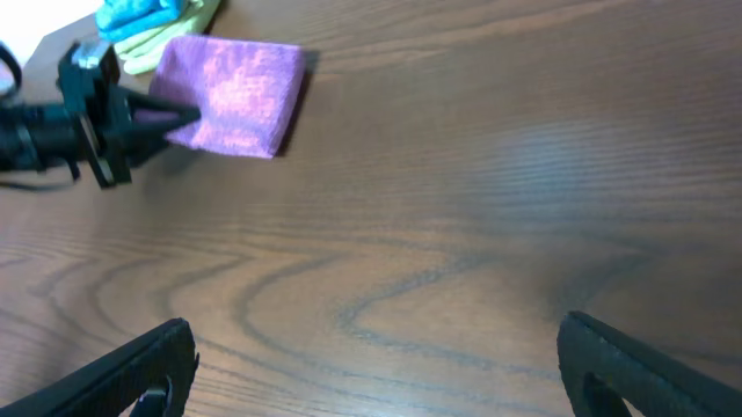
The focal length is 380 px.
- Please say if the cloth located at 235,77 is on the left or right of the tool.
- Easy: left.
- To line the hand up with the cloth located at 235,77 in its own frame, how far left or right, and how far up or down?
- It's 0.129 m to the left and 0.035 m up.
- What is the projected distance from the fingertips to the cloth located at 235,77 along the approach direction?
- Looks like 0.307 m.
